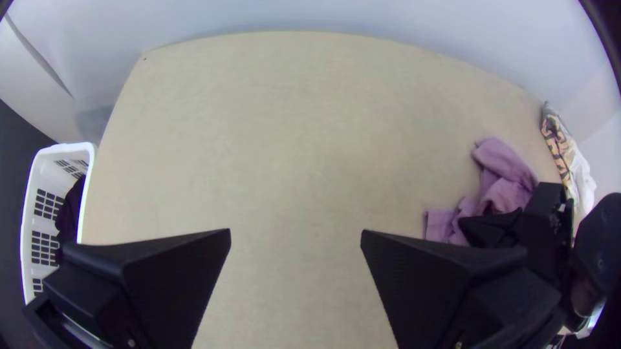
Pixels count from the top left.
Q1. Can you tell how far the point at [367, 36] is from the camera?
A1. 33.8 centimeters

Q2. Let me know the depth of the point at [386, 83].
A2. 29.4 centimeters

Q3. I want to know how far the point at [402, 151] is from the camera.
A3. 25.9 centimeters

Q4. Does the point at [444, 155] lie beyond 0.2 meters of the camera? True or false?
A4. true

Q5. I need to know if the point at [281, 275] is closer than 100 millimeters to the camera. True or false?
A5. false

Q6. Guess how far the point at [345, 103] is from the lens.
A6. 28.1 centimeters

